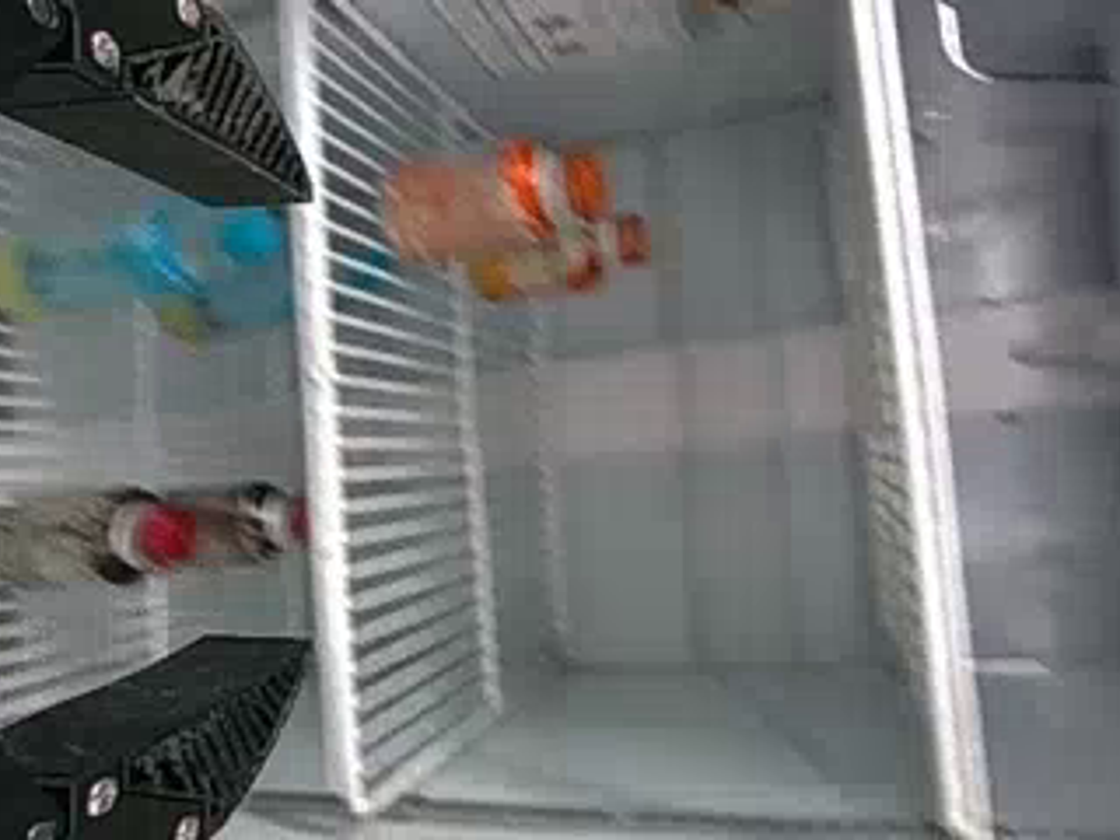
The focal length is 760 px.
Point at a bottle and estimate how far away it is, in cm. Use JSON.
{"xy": [467, 204], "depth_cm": 43.4}
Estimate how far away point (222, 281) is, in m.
0.486
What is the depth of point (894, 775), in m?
0.396
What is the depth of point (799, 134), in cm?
65.3
